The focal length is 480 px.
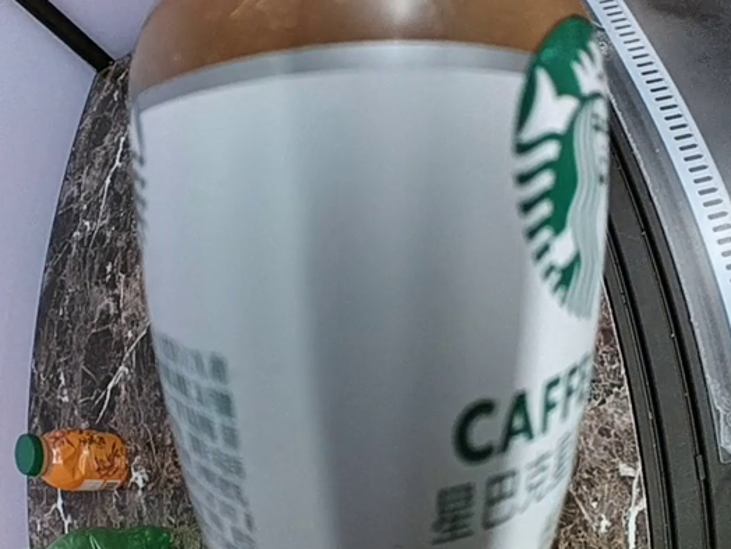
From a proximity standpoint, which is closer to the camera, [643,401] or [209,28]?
[209,28]

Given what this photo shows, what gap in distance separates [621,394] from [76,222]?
2.314 feet

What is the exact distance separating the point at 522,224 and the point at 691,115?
41.5cm

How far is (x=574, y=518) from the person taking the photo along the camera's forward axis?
0.284 m

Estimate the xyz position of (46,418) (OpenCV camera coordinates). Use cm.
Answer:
(-41.9, 19.0, 51.4)

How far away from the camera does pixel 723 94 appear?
0.329 metres

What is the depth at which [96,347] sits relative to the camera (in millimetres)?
512

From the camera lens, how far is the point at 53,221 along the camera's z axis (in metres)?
0.675

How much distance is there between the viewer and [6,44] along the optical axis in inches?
23.57

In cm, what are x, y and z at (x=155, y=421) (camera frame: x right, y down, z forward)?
(-21.5, 15.0, 44.3)

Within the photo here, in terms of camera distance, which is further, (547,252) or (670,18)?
(670,18)

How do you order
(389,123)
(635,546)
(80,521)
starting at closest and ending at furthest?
(389,123) < (635,546) < (80,521)

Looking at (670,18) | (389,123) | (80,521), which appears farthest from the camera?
(80,521)

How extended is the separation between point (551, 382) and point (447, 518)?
0.072 ft

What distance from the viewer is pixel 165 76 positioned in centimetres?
5.1

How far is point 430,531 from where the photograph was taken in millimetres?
55

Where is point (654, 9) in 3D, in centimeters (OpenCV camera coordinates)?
(30.1, -27.5, 38.2)

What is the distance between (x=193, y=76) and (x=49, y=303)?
0.689 meters

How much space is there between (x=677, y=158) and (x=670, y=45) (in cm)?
13.5

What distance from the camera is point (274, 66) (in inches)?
1.78

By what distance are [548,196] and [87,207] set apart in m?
0.714

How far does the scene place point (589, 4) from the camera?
41.2 centimetres

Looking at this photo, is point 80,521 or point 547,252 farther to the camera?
point 80,521
